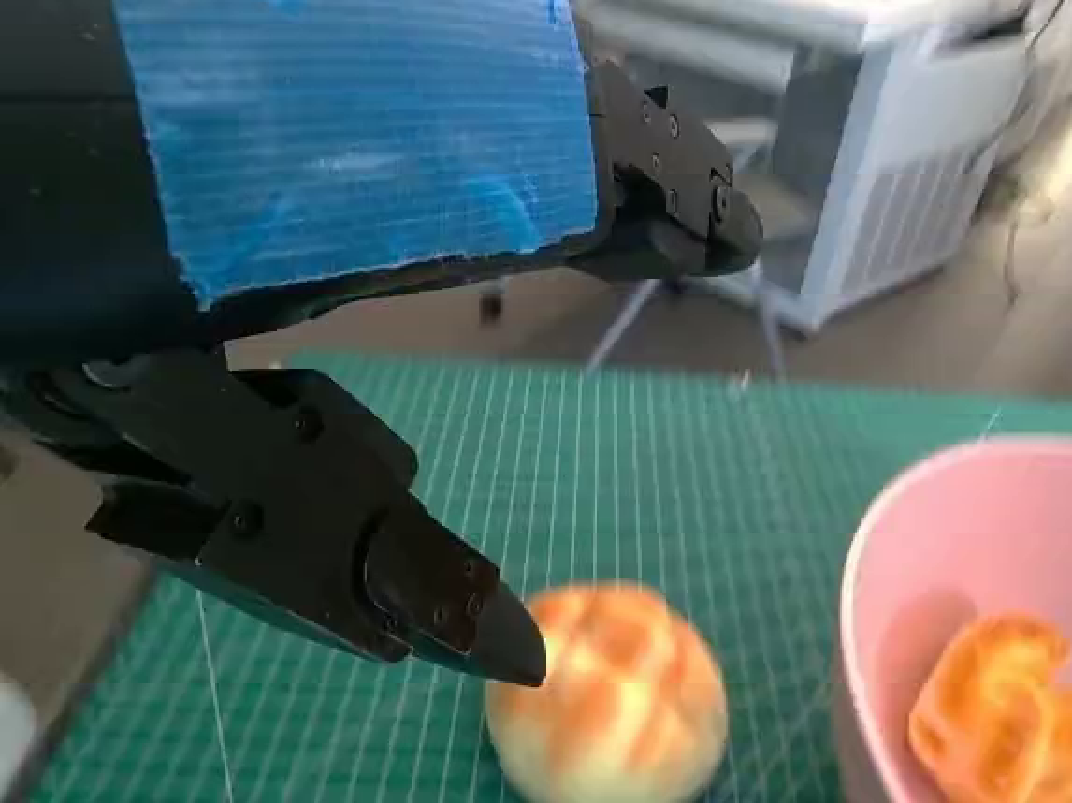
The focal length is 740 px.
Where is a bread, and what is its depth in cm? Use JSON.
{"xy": [625, 719], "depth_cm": 21.2}
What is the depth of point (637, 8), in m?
1.333
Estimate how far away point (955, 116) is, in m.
1.429
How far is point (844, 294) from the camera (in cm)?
153.6
